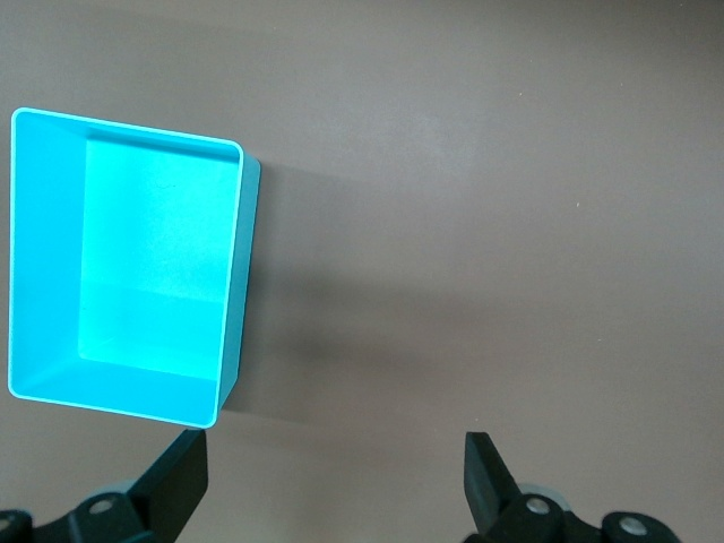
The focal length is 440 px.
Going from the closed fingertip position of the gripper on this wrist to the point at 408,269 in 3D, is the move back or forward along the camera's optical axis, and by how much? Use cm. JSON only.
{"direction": "forward", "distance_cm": 38.9}

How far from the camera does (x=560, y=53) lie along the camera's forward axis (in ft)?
1.642

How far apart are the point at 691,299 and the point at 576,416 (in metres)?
0.208

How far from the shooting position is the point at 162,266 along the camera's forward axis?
56.3 cm

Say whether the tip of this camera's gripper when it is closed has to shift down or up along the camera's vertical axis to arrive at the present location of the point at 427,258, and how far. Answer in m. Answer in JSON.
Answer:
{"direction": "up", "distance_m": 0.085}

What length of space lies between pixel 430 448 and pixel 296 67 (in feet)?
1.699

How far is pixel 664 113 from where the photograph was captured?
50.8cm

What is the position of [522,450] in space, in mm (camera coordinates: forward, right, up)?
(594, 213, -238)

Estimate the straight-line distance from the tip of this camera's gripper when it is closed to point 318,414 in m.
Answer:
0.452

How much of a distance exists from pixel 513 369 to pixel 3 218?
68.7 centimetres

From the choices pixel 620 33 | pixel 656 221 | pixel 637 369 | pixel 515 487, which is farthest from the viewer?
pixel 637 369

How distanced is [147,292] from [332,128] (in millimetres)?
318

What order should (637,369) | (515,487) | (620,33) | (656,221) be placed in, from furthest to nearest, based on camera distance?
(637,369) → (656,221) → (620,33) → (515,487)

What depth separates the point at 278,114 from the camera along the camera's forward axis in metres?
0.524

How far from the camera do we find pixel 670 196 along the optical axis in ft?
1.723

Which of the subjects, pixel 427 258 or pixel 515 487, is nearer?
pixel 515 487

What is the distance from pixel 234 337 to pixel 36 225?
0.247 m

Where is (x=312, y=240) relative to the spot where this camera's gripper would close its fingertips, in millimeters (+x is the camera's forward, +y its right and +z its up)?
(387, -56, 107)

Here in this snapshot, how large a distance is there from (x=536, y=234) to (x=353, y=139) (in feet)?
0.829

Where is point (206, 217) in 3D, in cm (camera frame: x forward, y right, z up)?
(55.1, -20.0, 7.4)

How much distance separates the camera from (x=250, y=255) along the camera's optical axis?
21.88 inches

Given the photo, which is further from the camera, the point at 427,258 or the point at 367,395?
the point at 367,395

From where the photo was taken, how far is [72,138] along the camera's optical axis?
0.514 meters

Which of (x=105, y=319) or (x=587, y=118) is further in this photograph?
(x=105, y=319)

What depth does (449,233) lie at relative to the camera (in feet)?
1.783

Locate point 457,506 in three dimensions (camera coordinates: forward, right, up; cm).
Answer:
(61.4, 13.0, -32.4)

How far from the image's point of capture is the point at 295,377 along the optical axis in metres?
0.586
